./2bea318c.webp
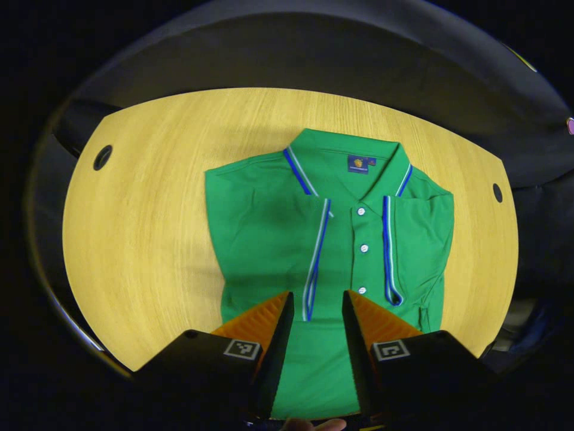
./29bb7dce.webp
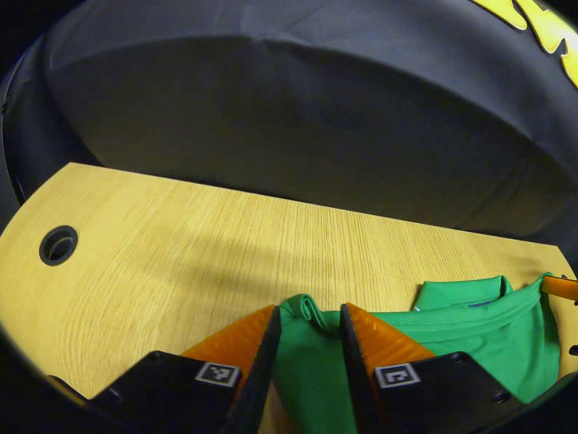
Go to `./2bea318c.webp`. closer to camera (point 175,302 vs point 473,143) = Point 175,302
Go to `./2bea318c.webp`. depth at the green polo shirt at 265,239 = 20 centimeters
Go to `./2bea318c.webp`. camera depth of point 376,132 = 24 centimeters
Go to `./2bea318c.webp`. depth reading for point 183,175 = 21 centimeters
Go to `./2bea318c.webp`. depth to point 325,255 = 20 centimeters
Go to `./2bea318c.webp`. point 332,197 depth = 21 centimeters
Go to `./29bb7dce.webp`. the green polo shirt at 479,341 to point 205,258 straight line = 26 centimeters
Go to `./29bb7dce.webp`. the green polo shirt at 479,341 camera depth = 13 centimeters
